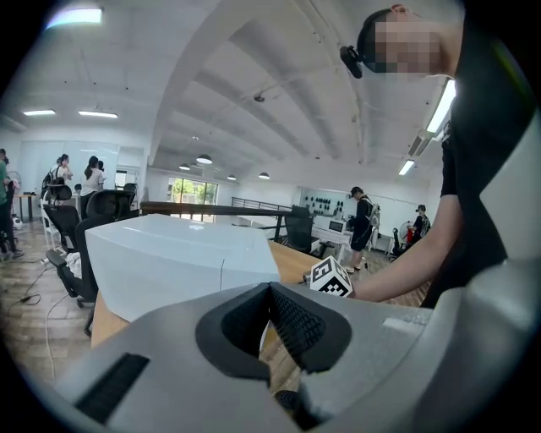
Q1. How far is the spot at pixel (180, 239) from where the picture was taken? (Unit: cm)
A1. About 25.3 cm.

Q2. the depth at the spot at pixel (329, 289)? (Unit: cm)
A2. About 21.6 cm.

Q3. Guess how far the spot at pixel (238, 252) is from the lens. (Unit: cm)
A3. About 25.4 cm.

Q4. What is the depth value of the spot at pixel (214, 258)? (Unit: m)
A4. About 0.210 m.

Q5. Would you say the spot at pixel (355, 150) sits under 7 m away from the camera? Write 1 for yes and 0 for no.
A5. 1

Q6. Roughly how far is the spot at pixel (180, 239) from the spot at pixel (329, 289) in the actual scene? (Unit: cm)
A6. About 33.1 cm.

